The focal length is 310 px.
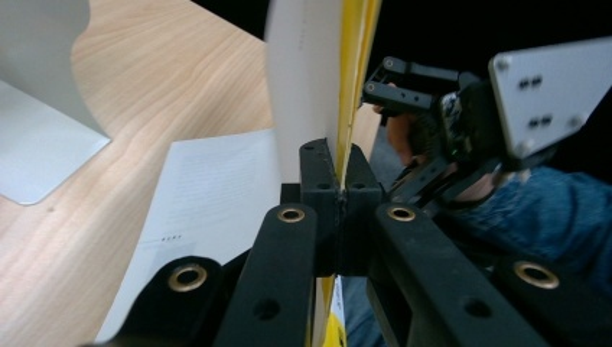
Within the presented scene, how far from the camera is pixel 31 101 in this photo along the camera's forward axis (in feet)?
0.93

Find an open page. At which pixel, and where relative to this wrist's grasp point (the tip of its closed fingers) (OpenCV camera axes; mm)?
(210,190), offset (-101, 14, 187)

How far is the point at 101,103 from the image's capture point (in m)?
0.31

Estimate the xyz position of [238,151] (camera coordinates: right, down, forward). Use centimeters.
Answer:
(-7.2, -2.4, 33.6)

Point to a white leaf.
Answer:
[303,80]

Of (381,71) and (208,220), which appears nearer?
(381,71)

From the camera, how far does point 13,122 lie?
0.27 m

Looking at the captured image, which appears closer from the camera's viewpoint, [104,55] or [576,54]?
[576,54]

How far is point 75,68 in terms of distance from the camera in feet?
1.05

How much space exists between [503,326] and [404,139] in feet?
0.75

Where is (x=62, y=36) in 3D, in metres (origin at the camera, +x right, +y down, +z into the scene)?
(-0.175, -0.098, 0.223)

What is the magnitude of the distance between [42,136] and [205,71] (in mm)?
183

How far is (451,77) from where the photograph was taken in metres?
0.22

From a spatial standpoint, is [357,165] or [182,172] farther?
[182,172]

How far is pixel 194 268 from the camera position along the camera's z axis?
2.45 inches

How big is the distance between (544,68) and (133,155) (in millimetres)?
318

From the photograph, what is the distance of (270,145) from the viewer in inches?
14.01

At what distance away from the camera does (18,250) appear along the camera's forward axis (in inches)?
8.64

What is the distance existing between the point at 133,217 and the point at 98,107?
0.13 meters
